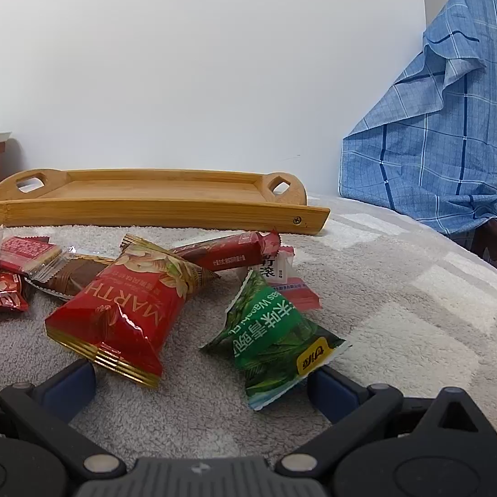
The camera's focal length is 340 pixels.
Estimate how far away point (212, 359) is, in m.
0.166
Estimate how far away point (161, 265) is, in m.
0.171
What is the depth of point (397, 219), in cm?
48.0
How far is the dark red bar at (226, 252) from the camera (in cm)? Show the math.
Real size: about 2.0 cm
Edge pixels: (223, 237), (230, 269)
Apparent size = sqrt((230 - 223)^2 + (269 - 237)^2) = 33 px
Distance = focal length * real size / apparent size = 340 * 2.0 / 33 = 20.6 cm
